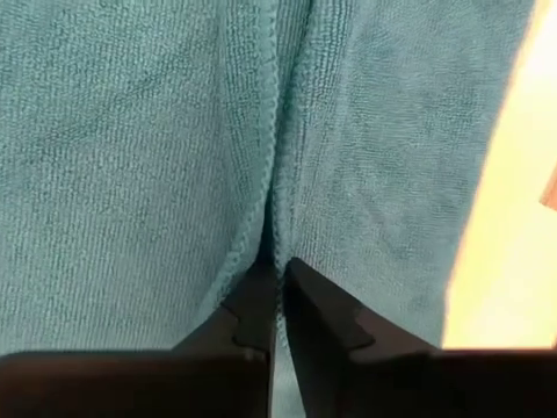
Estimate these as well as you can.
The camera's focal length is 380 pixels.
Need depth of pixel (464, 272) from the camera. -> About 0.165 meters.
the camera and pixel (181, 37) less than 0.2 meters apart? (Y/N) -> Y
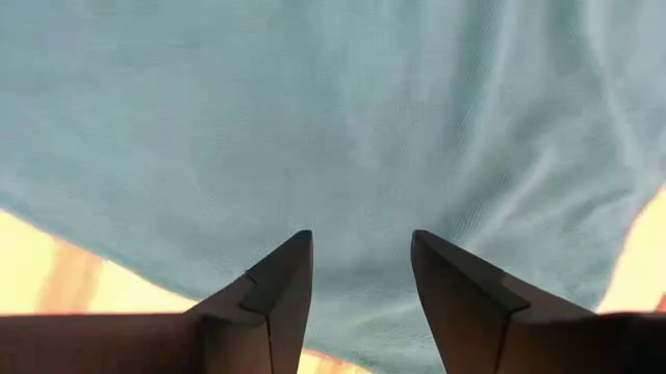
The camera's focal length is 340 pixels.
Need depth of pixel (37, 116) from the camera. -> About 0.141 meters.
the camera and pixel (599, 149) less than 0.3 meters apart? (Y/N) -> Y
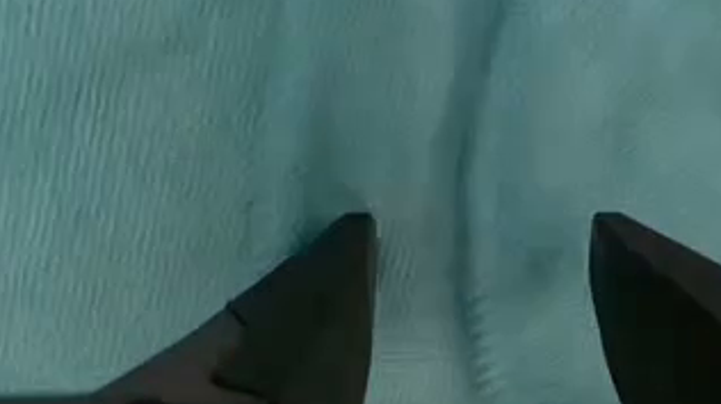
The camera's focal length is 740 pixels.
Need depth of pixel (327, 391) from the camera. -> About 0.077 meters.
the camera and pixel (719, 204) less than 0.06 meters apart? (Y/N) -> N
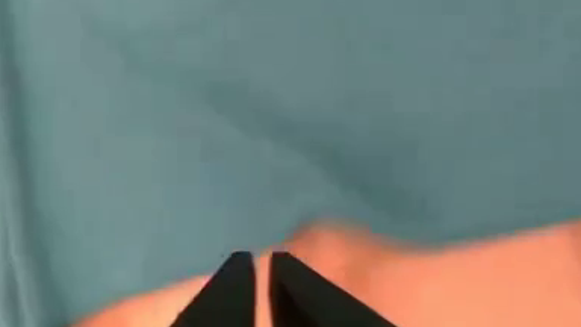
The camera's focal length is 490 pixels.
Need depth of pixel (377, 152) from the camera. -> About 0.205 meters.
the camera and pixel (480, 97) less than 0.3 meters apart? (Y/N) -> Y
